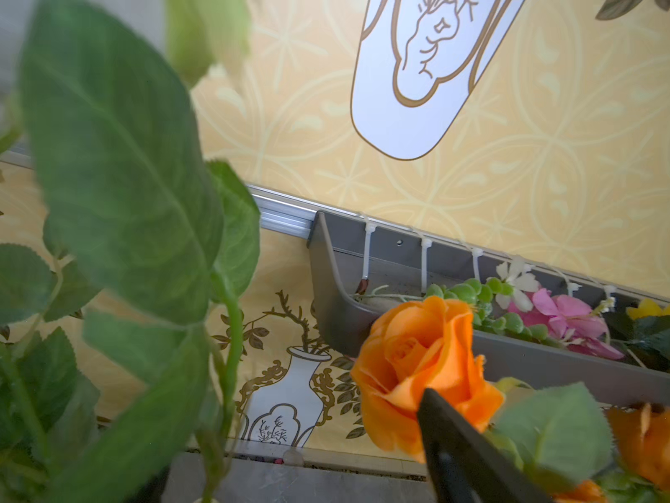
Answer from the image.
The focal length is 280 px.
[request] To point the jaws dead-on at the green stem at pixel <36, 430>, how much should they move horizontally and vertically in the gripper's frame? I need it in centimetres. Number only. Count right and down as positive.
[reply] (-12.5, 4.8)
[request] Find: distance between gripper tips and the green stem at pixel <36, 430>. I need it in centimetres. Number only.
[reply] 13.5
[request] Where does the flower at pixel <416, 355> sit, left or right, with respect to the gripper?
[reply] right
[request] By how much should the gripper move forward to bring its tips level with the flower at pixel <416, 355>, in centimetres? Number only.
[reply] 2.9
